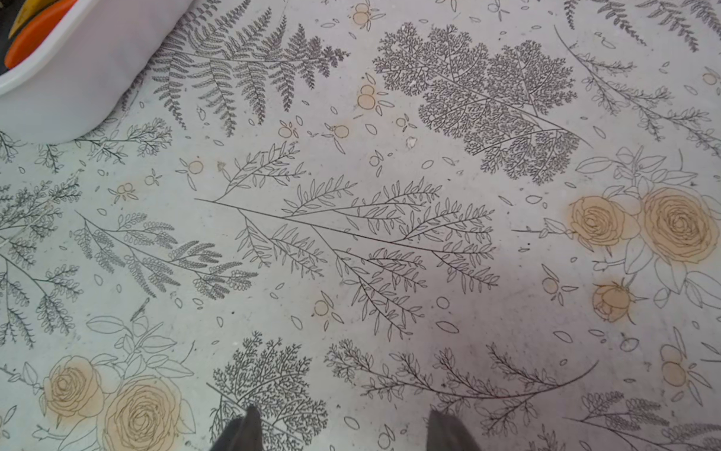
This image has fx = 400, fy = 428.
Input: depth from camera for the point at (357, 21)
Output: approx. 25.8 cm
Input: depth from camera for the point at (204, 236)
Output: approx. 21.6 cm
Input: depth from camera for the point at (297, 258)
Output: approx. 21.3 cm
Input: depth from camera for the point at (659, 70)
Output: approx. 24.6 cm
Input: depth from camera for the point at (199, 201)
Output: approx. 22.2 cm
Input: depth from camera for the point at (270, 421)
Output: approx. 19.0 cm
